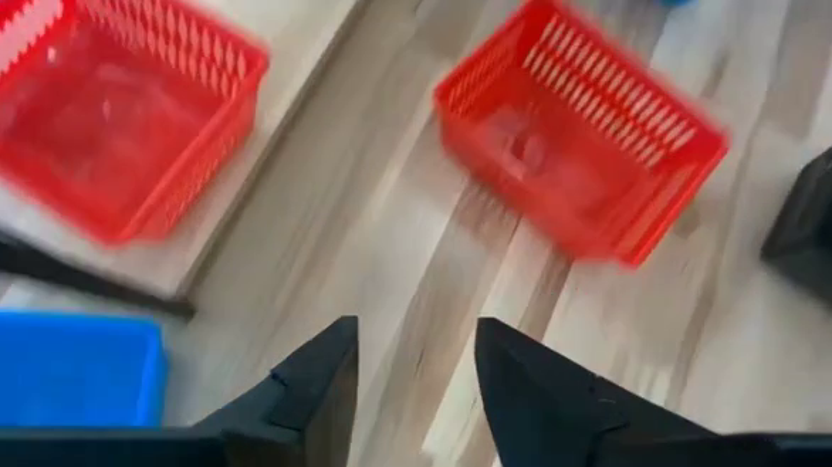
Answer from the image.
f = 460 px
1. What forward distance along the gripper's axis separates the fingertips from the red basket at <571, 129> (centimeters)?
~24.7 centimeters
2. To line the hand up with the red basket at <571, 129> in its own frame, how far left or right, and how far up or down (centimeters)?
12.4 centimeters to the right; 3.1 centimeters up
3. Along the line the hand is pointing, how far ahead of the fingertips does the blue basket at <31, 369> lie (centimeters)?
~13.1 centimeters
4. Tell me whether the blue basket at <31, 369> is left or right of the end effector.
left
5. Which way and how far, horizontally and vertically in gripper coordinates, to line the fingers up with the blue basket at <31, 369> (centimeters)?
21.7 centimeters to the left; 9.6 centimeters down
